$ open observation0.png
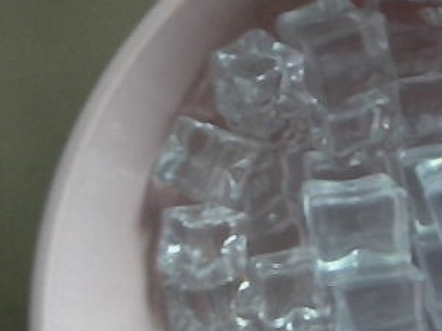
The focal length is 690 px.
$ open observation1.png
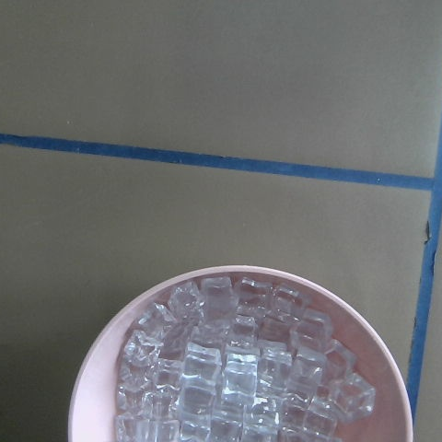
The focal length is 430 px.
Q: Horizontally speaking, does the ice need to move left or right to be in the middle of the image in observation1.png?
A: left
